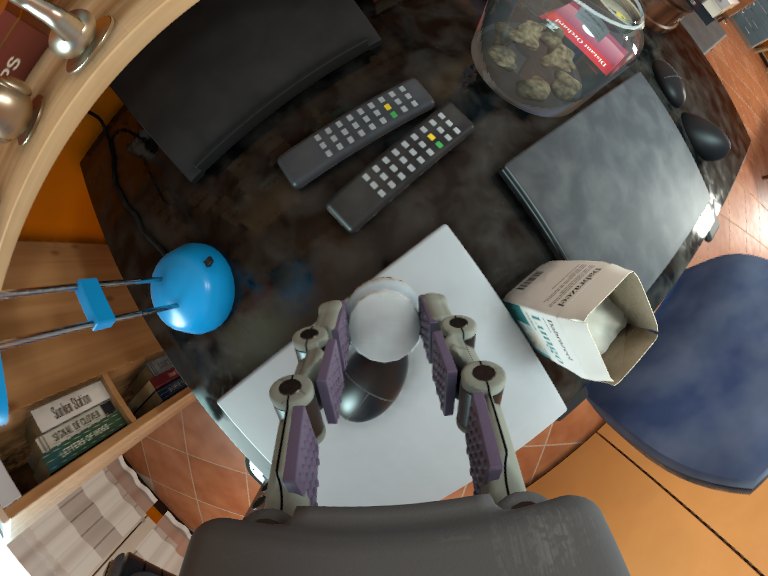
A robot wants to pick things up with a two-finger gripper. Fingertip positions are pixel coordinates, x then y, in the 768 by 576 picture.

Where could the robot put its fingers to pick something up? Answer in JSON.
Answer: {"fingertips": [[381, 144], [424, 187]]}

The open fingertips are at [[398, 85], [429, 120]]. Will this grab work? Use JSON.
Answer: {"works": false, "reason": "off_balance"}

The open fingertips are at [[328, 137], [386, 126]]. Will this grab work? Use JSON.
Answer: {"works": false, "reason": "too_narrow"}

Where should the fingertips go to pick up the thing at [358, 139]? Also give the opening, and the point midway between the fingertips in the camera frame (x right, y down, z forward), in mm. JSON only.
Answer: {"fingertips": [[342, 111], [373, 153]], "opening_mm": 66, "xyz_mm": [-30, -177, 319]}

